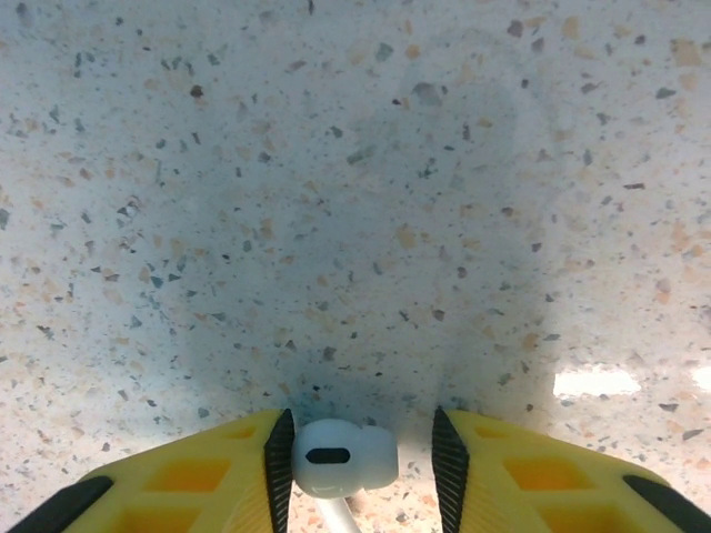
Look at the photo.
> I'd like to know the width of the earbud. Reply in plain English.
Around 0.6 in across.
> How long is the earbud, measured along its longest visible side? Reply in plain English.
Roughly 0.8 in.
